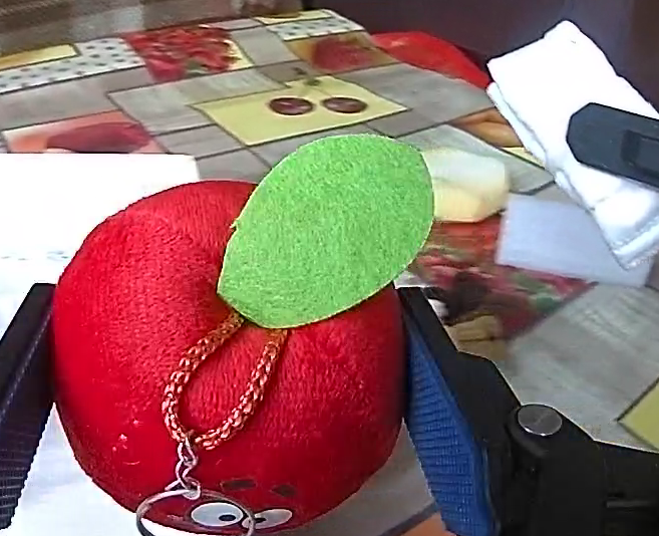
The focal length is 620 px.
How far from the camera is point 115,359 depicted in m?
0.088

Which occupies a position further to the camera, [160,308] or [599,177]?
[599,177]

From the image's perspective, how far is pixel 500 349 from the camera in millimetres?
269

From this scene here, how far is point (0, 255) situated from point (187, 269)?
23.9 centimetres

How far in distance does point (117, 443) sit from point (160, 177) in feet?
0.804

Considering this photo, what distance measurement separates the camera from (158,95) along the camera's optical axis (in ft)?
1.662

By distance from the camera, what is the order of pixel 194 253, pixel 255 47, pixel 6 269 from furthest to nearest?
pixel 255 47 > pixel 6 269 > pixel 194 253

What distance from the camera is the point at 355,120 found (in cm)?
48.8

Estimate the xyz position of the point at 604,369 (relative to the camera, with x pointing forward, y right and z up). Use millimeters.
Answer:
(260, 125, -50)

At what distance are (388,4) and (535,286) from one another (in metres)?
0.794

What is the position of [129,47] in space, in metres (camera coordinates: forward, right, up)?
(0.581, -0.203, 0.224)

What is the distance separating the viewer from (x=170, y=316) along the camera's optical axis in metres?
0.091

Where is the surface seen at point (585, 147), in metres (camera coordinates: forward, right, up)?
(0.174, 0.078, 0.033)

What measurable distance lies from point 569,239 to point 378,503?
0.188 metres

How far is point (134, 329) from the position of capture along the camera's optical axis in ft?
0.294

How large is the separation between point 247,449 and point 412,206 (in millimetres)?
47

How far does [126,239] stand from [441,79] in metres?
0.538

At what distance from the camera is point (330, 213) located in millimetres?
99

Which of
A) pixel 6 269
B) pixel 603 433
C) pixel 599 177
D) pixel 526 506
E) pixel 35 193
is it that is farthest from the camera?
pixel 35 193

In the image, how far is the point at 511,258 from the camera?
323mm

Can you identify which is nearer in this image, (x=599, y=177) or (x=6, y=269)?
(x=599, y=177)

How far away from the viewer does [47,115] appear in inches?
18.20

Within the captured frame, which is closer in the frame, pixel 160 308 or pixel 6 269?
pixel 160 308
